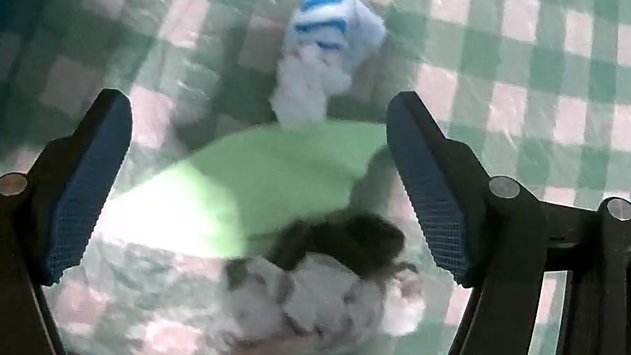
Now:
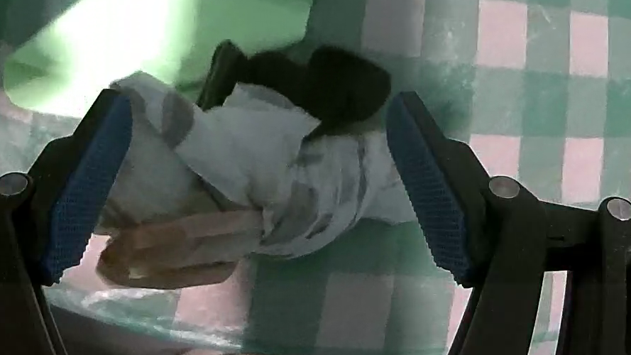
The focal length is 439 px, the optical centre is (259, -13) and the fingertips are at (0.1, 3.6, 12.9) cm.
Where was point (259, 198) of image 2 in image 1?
[317, 324]
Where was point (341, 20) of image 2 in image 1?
[375, 194]
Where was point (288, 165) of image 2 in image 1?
[337, 303]
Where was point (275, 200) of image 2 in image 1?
[330, 329]
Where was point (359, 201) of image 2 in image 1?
[376, 325]
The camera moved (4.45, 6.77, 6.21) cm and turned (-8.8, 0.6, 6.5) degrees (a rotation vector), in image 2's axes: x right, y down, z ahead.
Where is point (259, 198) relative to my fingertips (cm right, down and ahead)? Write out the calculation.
In image 1: (317, 324)
Lens distortion: too large to triangulate
Depth by eye ≈ 12.1 cm
Right of the camera ≈ 0.0 cm
Down from the camera ≈ 6.3 cm
Offset = (right, down, depth) - fingertips = (0.0, 6.3, 12.1) - (0.1, 3.6, 12.9) = (-0.1, 2.7, -0.8) cm
Would the fingertips close on that exact spot? no
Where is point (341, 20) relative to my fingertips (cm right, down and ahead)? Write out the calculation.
In image 1: (375, 194)
Lens distortion: too large to triangulate
Depth by eye ≈ 20.7 cm
Right of the camera = (x - centre x) * depth / focal length = (341 - 259) * 20.7 / 439 = 3.9 cm
Down from the camera = (y - centre y) * depth / focal length = (20 - (-13)) * 20.7 / 439 = 1.6 cm
Offset = (right, down, depth) - fingertips = (3.9, 1.6, 20.7) - (0.1, 3.6, 12.9) = (3.8, -2.0, 7.8) cm
Would the fingertips close on that exact spot? no
